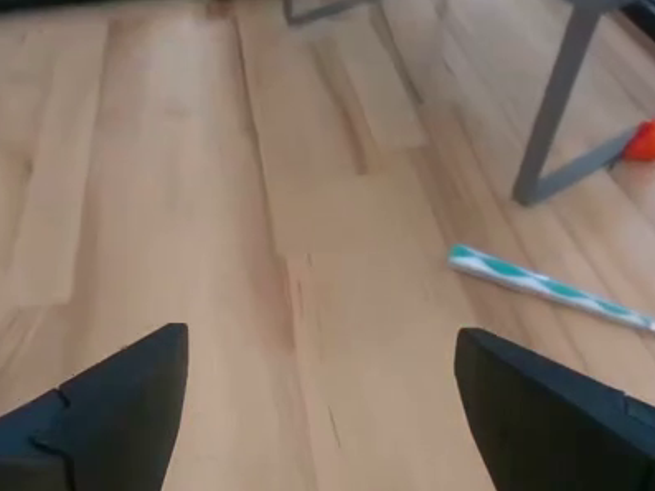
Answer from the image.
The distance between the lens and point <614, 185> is 412 mm.
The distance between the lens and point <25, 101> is 472 mm.
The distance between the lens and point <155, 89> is 484 mm.
